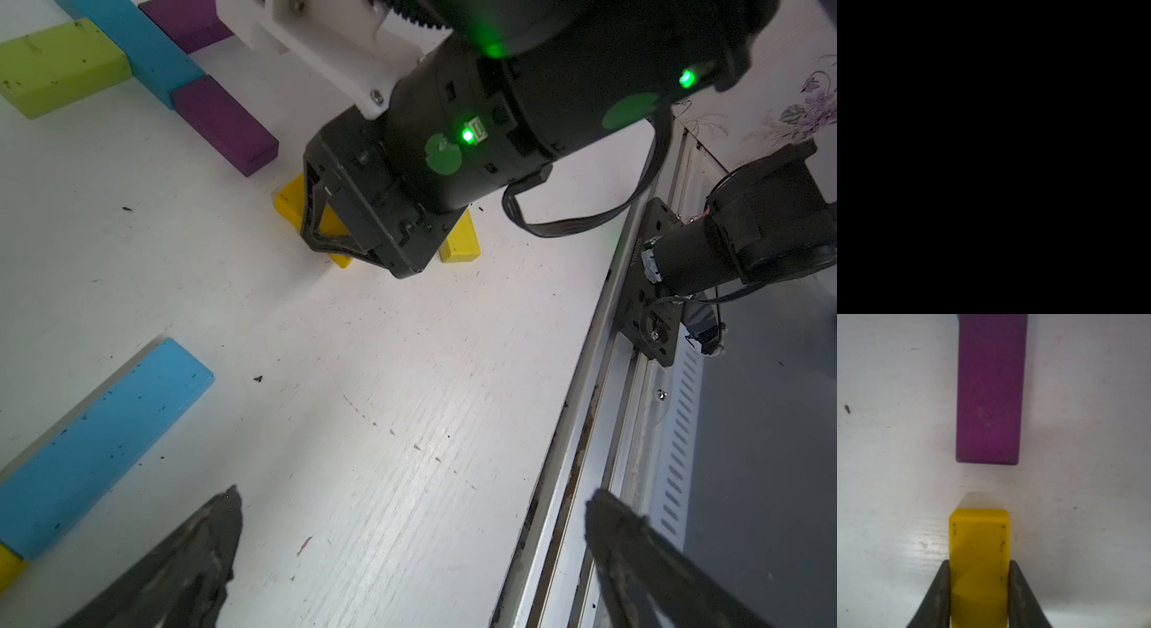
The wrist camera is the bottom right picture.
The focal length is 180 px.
to reach the small flat yellow rectangular block at (x=979, y=537) the gripper should move how much each direction in its frame
I need it in centimeters.
right: 0.0, up: 2.6, back: 0.4

In end-effector terms, how much left/right and up/down until the tool tip points at the flat purple rectangular block at (x=988, y=390)? I need it in centimeters.
right: 0.4, up: 8.2

tcp to the flat purple rectangular block at (x=988, y=390) along the approach axis, how far
I need it in centimeters. Leave out the unit.
2.0

